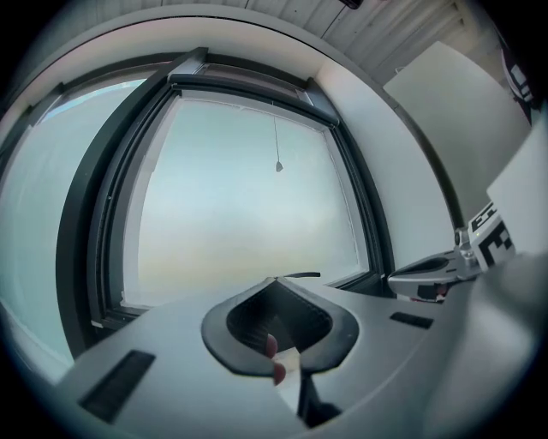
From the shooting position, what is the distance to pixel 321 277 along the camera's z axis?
1.179 feet

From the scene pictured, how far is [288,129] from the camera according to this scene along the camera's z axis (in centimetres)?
52.5

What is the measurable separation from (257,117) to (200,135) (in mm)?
269

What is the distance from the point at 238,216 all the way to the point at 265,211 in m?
0.078

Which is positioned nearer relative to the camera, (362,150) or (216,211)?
(216,211)

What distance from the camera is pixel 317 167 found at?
51.2 centimetres

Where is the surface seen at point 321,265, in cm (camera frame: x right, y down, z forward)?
(14.7, 14.7, 37.2)

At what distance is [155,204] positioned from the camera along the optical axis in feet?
0.831

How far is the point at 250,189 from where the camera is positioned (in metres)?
0.364

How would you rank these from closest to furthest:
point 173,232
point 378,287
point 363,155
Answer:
1. point 173,232
2. point 378,287
3. point 363,155

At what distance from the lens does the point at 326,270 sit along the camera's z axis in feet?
1.227

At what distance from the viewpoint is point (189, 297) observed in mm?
228

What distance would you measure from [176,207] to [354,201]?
2.034 ft

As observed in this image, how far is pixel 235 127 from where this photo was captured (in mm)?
418

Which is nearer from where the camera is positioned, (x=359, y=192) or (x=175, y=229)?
(x=175, y=229)

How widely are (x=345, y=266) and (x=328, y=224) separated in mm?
163

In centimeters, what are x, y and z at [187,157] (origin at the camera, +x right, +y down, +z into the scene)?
(-25.6, -17.8, 31.9)
